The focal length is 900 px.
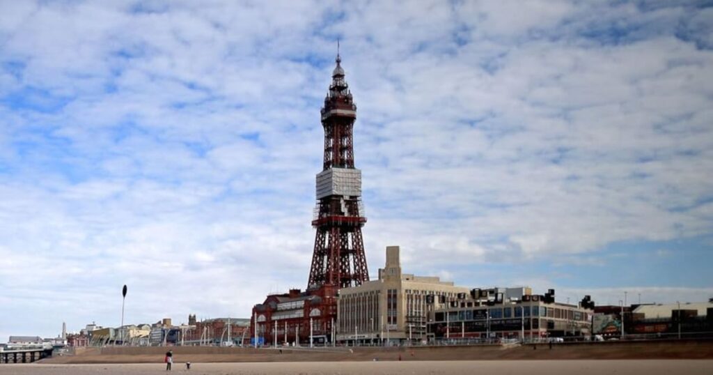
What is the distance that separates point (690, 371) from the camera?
4559cm

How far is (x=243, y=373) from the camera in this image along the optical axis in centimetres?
5622

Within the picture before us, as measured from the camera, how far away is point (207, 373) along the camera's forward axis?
5731 centimetres

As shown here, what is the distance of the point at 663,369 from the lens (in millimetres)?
49312

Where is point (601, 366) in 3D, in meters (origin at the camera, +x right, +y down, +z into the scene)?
(15.44, 11.23, 56.72)

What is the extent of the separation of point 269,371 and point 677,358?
34.3m

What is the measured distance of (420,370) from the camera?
54.9m

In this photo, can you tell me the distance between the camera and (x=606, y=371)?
47875 mm

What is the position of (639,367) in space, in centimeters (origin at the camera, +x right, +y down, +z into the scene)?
(1652, 1051, 5266)

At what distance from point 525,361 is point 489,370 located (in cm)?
2133

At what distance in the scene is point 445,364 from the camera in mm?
71562

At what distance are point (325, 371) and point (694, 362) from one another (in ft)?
83.4

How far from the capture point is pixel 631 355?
7769 cm

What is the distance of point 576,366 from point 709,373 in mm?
15078

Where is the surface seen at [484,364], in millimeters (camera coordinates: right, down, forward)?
(9500, 13176, 67062)

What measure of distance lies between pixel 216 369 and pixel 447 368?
703 inches

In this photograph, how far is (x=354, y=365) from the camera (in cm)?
7325

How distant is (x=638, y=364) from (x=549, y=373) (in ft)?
47.8
